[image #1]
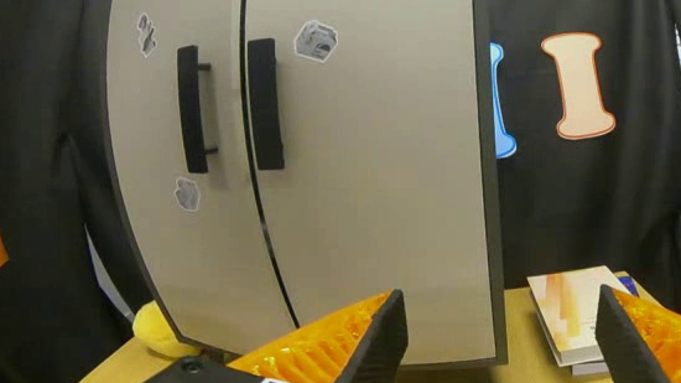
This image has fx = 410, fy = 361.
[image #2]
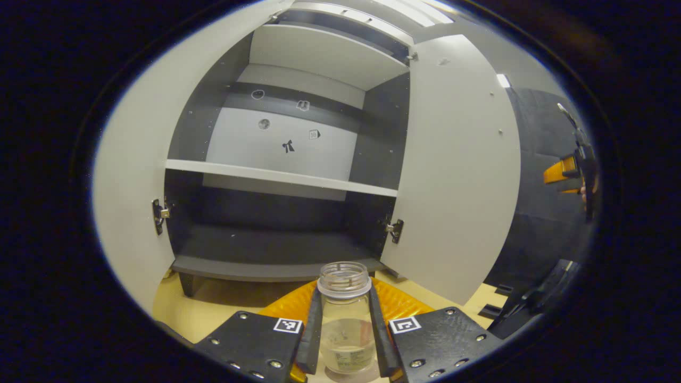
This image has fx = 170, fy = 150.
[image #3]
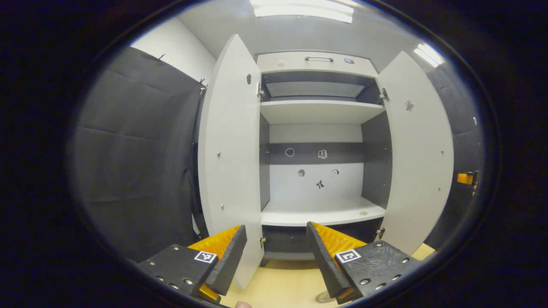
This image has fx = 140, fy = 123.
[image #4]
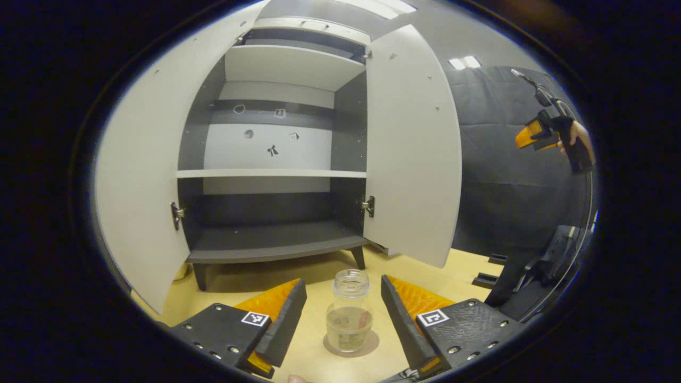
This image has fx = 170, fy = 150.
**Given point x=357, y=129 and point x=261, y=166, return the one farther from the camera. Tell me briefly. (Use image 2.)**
Point x=357, y=129, it's more distant.

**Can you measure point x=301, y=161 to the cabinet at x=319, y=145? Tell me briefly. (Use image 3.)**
Straight line: 132 millimeters.

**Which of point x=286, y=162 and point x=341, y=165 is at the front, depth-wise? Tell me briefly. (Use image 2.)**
It looks like point x=286, y=162 is nearer.

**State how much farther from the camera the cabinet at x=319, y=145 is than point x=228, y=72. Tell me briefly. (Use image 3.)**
It's 446 millimeters farther away.

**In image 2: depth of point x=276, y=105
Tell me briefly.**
258 millimeters from the camera.

